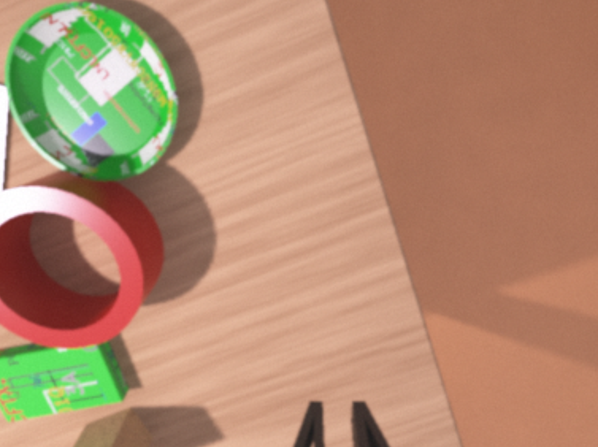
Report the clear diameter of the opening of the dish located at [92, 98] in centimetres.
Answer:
9
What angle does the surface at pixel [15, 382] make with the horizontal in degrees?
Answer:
0
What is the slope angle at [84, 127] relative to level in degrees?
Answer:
0
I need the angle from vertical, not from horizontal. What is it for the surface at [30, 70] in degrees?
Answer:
42
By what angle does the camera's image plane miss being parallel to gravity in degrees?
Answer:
73
